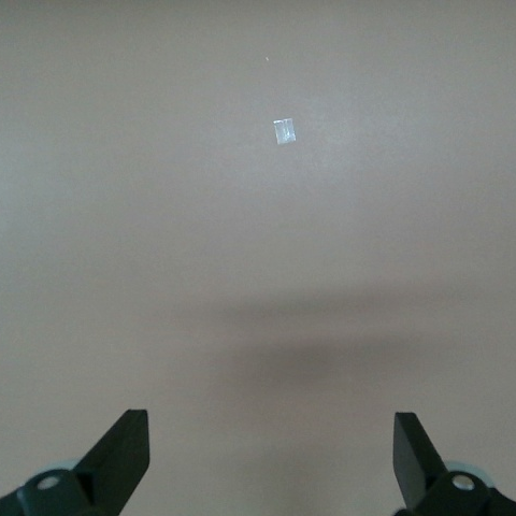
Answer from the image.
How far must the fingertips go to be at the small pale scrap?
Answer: 0.449 m
